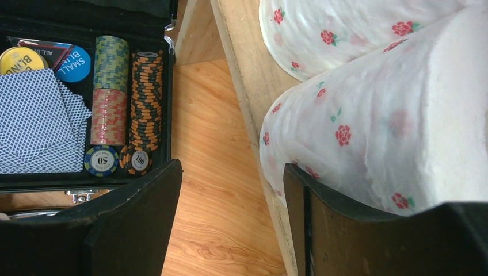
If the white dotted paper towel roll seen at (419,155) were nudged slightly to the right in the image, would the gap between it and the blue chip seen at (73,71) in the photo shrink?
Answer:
No
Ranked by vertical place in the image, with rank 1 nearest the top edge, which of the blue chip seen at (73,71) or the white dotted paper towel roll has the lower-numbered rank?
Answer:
The blue chip
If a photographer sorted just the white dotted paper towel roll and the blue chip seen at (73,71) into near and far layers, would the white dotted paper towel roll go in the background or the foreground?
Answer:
The foreground
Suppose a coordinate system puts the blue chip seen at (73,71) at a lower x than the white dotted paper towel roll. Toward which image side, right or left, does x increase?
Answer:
Right
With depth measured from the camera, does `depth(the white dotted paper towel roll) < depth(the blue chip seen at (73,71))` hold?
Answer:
Yes
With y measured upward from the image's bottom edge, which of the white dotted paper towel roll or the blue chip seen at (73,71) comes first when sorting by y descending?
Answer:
The blue chip
